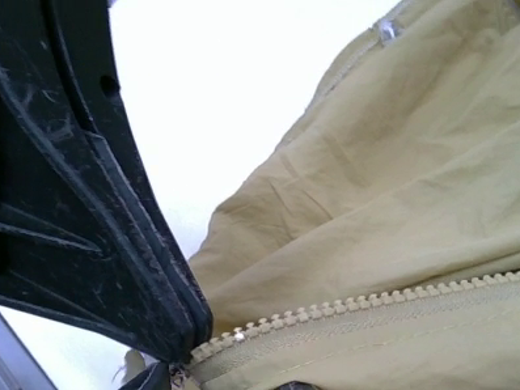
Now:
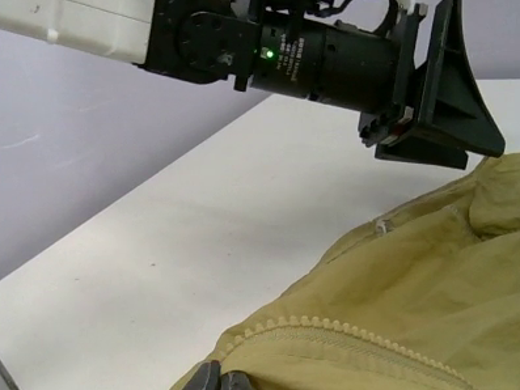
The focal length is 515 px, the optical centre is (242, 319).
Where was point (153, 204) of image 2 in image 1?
hidden
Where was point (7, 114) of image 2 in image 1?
out of view
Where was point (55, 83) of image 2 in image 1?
out of view
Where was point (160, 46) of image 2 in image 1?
moved
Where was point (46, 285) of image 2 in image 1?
hidden
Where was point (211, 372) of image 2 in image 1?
on the gripper
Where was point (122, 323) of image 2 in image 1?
hidden
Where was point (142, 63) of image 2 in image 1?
moved
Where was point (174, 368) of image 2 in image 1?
hidden
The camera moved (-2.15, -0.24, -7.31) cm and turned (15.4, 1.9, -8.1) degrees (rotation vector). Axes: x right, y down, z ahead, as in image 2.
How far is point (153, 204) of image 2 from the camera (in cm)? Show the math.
Match in image 1: hidden, so can't triangulate
Depth by eye ≈ 77.0 cm
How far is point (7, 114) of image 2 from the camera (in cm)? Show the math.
Match in image 1: out of view, so can't triangulate
Depth by eye ≈ 73.1 cm
